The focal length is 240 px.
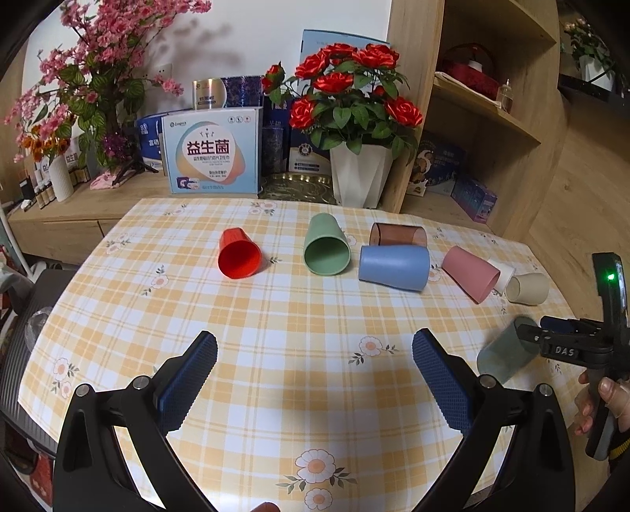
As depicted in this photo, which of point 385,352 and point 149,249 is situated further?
point 149,249

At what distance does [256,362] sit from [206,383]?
6.5cm

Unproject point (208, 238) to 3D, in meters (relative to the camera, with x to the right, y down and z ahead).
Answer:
(-0.195, -0.043, 0.424)

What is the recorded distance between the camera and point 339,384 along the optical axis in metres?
0.250

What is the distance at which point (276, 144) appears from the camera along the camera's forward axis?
26.62 inches

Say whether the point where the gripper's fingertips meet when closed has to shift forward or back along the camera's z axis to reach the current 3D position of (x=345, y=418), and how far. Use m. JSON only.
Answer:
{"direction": "forward", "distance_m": 0.089}

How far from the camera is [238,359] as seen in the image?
0.260m

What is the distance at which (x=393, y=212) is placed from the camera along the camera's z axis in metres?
0.572

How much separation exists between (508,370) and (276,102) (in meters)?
0.631

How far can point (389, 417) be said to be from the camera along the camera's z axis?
0.220m

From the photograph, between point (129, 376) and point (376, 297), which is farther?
point (376, 297)

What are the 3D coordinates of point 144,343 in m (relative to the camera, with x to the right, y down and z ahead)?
(-0.221, 0.106, 0.248)

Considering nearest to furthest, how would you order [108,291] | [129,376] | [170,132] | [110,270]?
[129,376] → [108,291] → [110,270] → [170,132]

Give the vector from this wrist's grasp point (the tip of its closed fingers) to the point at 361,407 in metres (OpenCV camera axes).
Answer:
(0.053, 0.126, 0.099)

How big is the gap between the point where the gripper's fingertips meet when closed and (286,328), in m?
0.182

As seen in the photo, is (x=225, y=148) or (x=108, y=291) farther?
(x=225, y=148)

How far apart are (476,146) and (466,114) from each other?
0.435 ft

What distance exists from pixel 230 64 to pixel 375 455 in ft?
3.393

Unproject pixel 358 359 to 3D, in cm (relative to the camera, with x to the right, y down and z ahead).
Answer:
(5.6, 12.0, 27.8)

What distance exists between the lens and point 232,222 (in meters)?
0.474

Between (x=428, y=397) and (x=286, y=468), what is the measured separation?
184 millimetres

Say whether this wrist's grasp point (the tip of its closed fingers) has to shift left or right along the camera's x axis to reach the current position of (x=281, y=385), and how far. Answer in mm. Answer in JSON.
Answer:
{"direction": "left", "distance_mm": 35}

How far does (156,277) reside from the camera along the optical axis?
33.4 centimetres

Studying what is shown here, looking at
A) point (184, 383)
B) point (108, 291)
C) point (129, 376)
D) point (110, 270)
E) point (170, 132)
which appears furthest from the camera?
point (170, 132)

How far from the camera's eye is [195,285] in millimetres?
337

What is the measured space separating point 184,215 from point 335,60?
0.465m

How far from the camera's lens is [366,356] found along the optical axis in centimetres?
28.2
